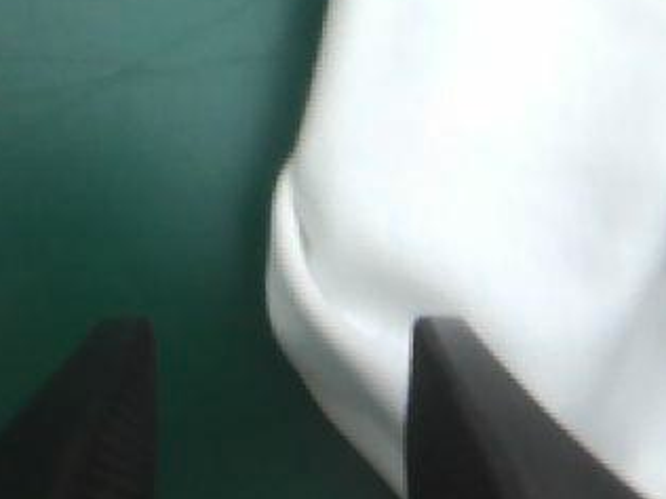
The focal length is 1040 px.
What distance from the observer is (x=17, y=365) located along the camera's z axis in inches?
6.98

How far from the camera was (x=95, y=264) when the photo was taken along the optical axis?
17.8cm

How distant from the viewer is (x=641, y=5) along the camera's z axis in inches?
7.31

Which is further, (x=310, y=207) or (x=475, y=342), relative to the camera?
(x=310, y=207)

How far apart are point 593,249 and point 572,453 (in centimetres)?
9.4

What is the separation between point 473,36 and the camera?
0.180 metres

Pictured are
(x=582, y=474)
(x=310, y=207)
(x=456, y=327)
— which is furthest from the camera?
(x=310, y=207)

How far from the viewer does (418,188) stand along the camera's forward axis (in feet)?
0.567

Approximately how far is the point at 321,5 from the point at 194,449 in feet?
0.262

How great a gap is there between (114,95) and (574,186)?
8.1 centimetres

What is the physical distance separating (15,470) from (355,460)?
0.352 ft

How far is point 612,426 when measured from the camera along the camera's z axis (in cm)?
18.7

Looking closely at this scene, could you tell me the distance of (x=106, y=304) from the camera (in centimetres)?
17.8

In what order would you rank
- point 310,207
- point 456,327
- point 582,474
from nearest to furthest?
point 582,474 < point 456,327 < point 310,207

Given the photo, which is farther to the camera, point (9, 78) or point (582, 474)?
point (9, 78)

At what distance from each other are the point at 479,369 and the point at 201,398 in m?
0.086

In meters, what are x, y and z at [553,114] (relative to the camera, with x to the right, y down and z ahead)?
(0.038, -0.024, 0.182)

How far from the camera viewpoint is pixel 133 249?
179 millimetres

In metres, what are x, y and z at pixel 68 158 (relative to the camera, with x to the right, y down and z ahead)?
(-0.045, -0.015, 0.176)

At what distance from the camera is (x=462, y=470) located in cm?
9.7

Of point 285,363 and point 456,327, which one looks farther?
point 285,363

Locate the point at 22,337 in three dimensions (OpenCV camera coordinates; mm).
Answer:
(-52, 15, 177)

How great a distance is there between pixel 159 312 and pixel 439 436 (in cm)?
8.4
